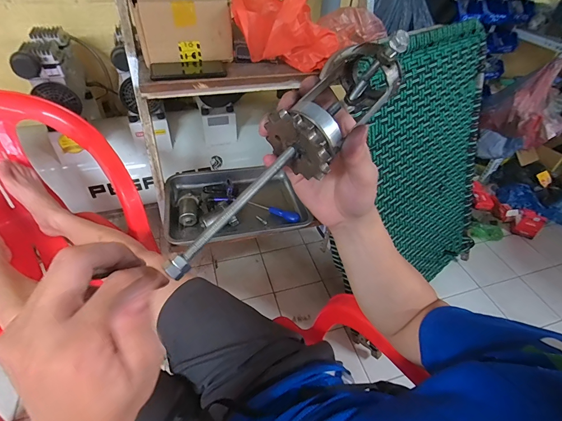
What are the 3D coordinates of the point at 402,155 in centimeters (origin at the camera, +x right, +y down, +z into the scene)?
(31.1, -14.0, 81.4)

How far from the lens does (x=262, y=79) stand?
71.1cm

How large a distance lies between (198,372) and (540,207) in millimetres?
1626

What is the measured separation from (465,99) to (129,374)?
1092mm

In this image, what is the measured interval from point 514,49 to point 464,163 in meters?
0.76

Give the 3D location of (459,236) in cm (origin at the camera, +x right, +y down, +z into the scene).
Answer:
(65.9, 9.6, 117.1)

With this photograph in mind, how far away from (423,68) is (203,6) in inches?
20.76

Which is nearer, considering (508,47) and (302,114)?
(302,114)

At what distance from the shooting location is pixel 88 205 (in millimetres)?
1123

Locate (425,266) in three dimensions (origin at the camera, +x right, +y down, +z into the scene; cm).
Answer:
(48.7, 18.8, 106.6)

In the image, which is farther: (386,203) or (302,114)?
(386,203)

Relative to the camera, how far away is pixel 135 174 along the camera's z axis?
112.5cm

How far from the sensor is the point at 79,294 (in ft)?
0.57

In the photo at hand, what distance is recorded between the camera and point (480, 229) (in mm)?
1342

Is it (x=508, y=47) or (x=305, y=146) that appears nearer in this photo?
(x=305, y=146)

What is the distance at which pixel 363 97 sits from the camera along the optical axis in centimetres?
27.8

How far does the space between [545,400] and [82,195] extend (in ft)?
4.08

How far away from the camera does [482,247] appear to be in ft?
4.35

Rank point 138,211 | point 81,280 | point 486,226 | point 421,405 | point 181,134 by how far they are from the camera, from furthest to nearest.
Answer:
point 486,226, point 181,134, point 138,211, point 421,405, point 81,280

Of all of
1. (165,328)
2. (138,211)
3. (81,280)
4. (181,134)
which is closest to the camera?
(81,280)

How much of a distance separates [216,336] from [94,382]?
399mm

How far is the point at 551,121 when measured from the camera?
1.29m

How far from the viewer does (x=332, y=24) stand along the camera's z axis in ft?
2.41
